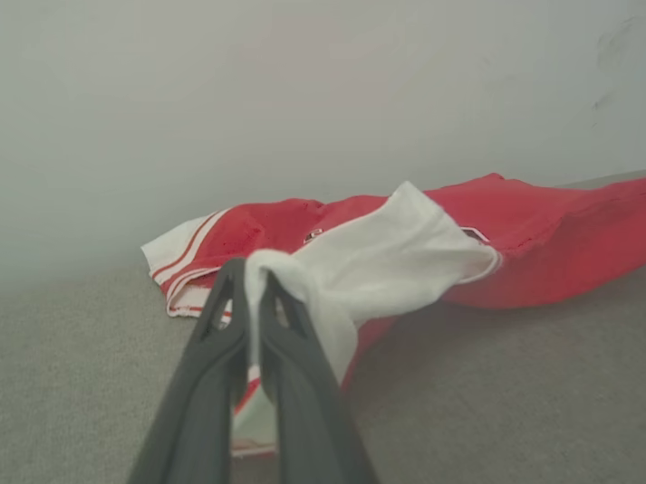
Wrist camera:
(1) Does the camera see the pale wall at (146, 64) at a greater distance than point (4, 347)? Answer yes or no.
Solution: Yes
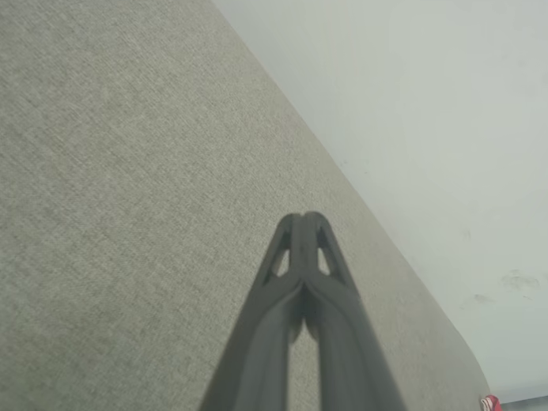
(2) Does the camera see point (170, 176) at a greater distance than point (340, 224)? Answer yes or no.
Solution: No
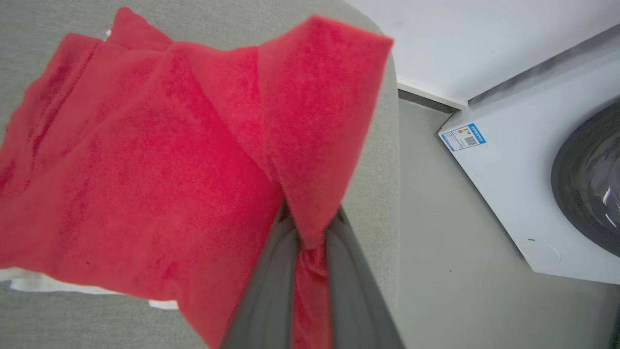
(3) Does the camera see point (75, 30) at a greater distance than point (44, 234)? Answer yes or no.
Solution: Yes
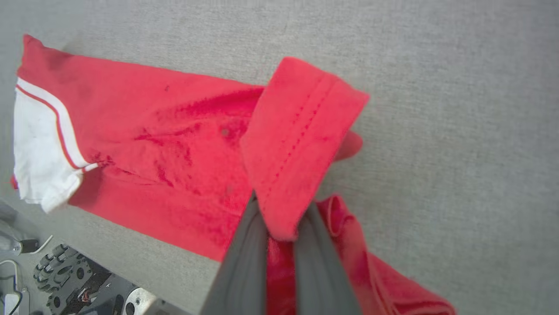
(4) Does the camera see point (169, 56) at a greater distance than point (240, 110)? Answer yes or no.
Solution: Yes
